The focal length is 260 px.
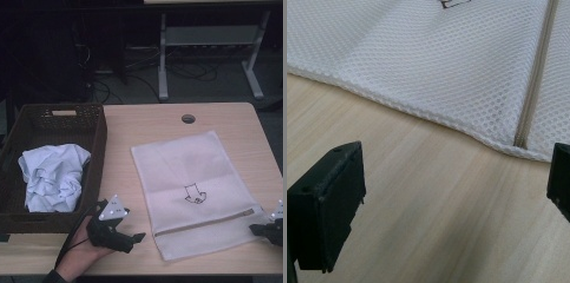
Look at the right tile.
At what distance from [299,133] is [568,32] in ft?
0.735

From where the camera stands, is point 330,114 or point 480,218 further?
point 330,114

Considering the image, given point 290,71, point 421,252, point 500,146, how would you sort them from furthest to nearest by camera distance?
1. point 290,71
2. point 500,146
3. point 421,252

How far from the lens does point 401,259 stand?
0.399 ft

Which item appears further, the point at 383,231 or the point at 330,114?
the point at 330,114

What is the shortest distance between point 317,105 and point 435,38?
103mm

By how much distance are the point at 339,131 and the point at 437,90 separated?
69 mm

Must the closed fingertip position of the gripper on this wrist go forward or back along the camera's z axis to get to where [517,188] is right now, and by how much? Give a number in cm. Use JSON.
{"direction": "forward", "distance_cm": 2.9}

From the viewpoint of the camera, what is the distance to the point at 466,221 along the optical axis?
132 millimetres

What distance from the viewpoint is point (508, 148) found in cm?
15.2

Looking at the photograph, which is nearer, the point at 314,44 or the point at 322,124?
the point at 322,124

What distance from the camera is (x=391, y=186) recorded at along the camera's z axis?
0.457 ft

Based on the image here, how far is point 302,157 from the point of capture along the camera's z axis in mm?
146

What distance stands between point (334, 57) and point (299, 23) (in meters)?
0.054

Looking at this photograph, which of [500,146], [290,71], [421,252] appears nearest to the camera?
[421,252]

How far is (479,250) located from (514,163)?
0.055 m

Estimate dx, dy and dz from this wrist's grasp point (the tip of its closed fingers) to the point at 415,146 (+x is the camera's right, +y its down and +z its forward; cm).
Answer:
(-2.0, -0.4, 3.9)

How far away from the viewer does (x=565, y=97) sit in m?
0.177

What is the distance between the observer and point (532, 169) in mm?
149

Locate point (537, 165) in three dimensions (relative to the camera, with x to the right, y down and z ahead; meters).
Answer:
(0.065, 0.014, 0.150)

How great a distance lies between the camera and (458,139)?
156 mm

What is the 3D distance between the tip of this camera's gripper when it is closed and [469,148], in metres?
0.043

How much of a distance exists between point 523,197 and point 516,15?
0.545 ft

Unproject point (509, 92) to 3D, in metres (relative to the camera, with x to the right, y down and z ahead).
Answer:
(0.056, -0.034, 0.177)

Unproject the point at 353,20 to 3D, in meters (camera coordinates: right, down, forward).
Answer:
(-0.060, -0.097, 0.207)

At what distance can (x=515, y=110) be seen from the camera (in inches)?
6.68

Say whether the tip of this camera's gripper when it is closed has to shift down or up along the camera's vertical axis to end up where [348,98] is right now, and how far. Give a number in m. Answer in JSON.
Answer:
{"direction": "up", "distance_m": 0.036}
